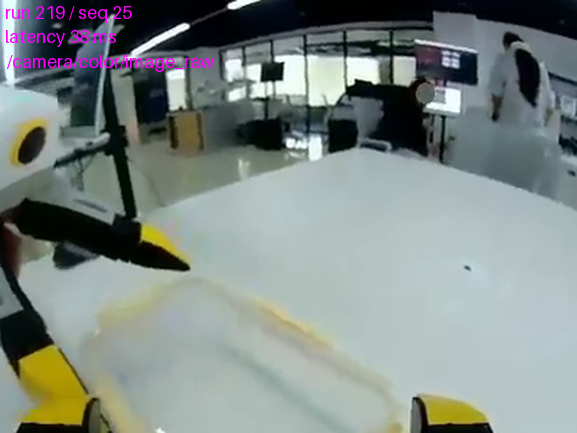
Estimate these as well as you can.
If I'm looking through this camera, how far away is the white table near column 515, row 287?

31.8 cm.

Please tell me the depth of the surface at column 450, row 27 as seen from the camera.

400.5 cm.

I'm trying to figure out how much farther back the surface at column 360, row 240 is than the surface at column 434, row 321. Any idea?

16.1 cm.

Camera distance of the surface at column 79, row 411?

6.8 cm.

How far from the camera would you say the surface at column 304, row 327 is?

27.4 cm.

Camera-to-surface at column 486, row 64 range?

385.0 cm.

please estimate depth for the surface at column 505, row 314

27.4 cm.

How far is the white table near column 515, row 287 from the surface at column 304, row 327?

28.4 cm.

